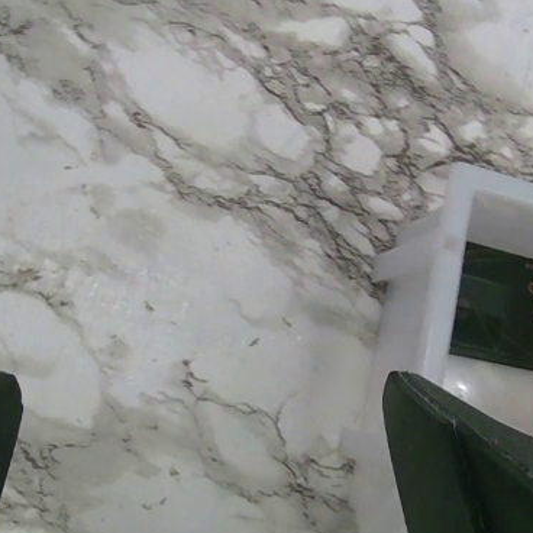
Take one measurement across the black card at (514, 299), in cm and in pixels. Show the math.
Physical span ≈ 5.7 cm
Endpoints: (504, 363), (522, 256)
Span in pixels = √((522 − 504)² + (363 − 256)²) = 109 px
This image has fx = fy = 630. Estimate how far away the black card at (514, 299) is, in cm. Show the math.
Depth = focal length × physical span ÷ span in pixels = 630 × 5.7 ÷ 109 = 32.9 cm
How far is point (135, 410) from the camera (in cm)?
30.5
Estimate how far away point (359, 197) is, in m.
0.336
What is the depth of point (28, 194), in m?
0.308
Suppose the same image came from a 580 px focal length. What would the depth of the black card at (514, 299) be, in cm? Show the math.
Depth = focal length × physical span ÷ span in pixels = 580 × 5.7 ÷ 109 = 30.3 cm
